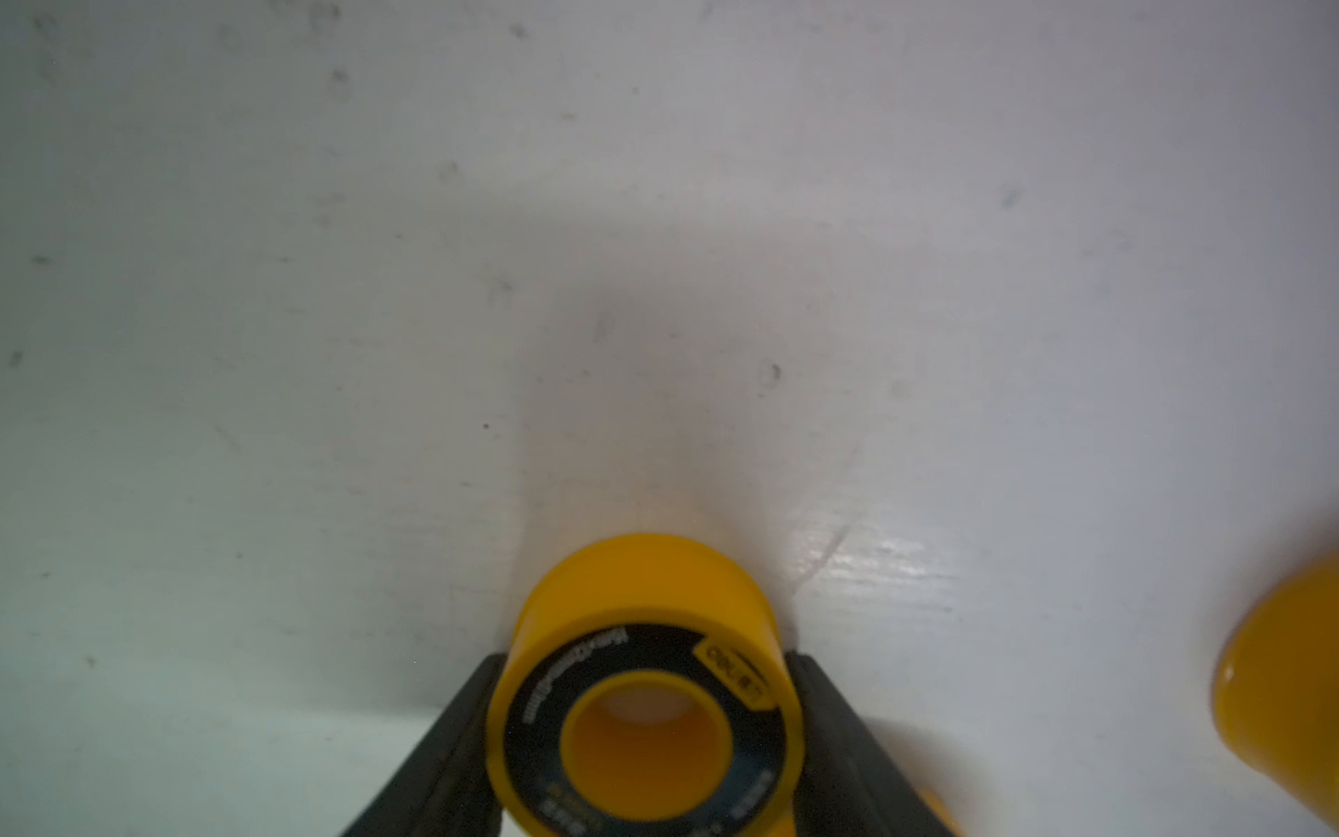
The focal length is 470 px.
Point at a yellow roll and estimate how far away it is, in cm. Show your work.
Location: (653, 660)
Opposite edges: (497, 685), (792, 685)
Span in pixels = 792 − 497 = 295 px
Real span ≈ 4.7 cm
Distance from the camera = focal length × real span / span in pixels = 470 × 4.7 / 295 = 7.5 cm
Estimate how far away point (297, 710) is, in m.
0.10
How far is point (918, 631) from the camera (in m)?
0.09
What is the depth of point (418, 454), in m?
0.08
